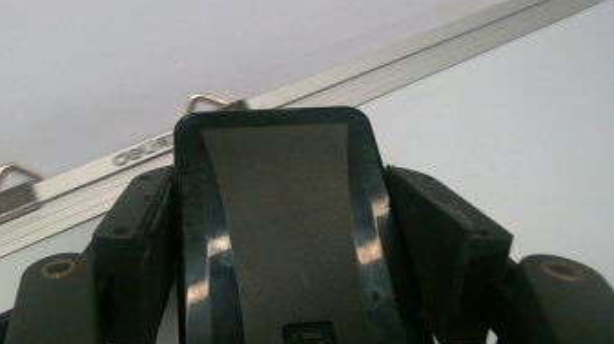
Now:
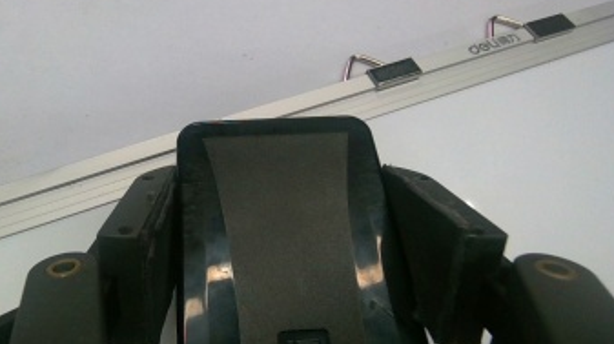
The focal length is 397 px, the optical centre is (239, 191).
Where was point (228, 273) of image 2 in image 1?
moved
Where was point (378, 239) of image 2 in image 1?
moved
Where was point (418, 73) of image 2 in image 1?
[34, 204]
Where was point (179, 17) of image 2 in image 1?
out of view
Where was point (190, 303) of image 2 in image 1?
moved
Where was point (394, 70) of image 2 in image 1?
[2, 202]
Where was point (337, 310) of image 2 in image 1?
moved
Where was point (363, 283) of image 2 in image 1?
moved
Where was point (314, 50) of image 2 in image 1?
out of view
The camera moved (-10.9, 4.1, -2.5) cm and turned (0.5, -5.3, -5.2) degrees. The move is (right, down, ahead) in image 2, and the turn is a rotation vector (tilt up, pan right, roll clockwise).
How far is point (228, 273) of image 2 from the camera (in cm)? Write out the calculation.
Same point in image 1: it moved, so can't triangulate
Estimated depth ≈ 7.8 cm
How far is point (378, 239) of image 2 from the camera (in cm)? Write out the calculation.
Same point in image 1: it moved, so can't triangulate
Estimated depth ≈ 8.5 cm
